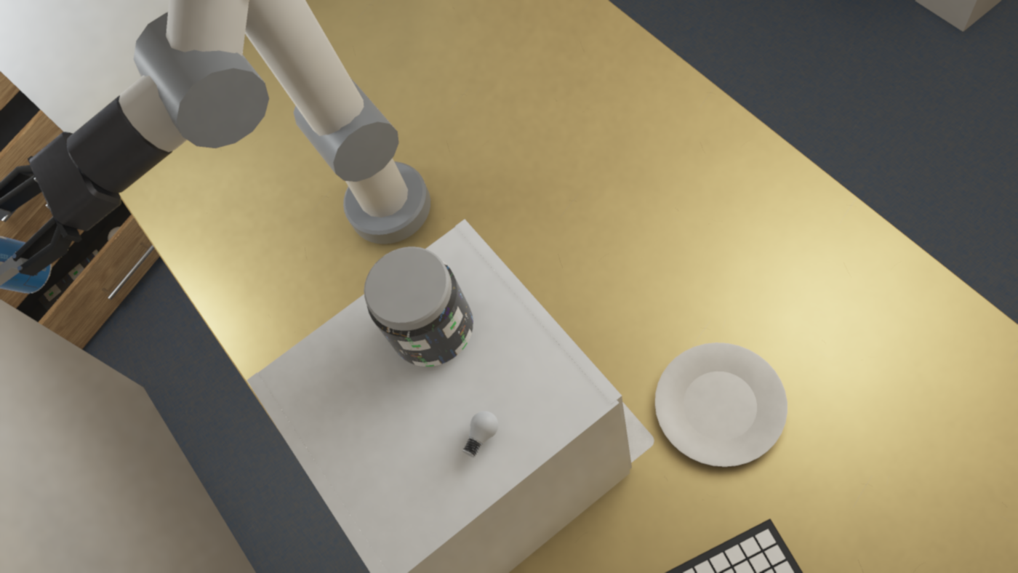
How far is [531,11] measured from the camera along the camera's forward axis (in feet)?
4.51

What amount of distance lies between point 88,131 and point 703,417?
0.74m

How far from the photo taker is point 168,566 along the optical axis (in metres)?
1.38

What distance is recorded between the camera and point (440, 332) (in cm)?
78.7

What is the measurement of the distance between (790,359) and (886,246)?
0.20 meters

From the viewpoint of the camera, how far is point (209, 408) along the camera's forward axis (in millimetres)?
1937

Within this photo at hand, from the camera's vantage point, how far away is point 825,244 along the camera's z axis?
1.13 metres

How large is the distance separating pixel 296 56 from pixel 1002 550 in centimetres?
91.5

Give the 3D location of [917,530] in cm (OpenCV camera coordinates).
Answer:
(44.9, 26.8, 96.4)

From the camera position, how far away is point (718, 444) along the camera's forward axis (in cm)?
103.1

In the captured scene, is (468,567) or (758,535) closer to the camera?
(468,567)

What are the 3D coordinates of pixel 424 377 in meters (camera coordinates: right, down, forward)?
(-0.081, 0.088, 0.844)

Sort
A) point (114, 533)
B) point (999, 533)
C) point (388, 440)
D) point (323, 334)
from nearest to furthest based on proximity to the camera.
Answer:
point (388, 440), point (323, 334), point (999, 533), point (114, 533)

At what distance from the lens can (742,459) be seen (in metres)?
1.01

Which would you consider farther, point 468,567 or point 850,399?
point 850,399

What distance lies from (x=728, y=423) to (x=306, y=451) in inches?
19.70

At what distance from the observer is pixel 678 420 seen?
41.29 inches
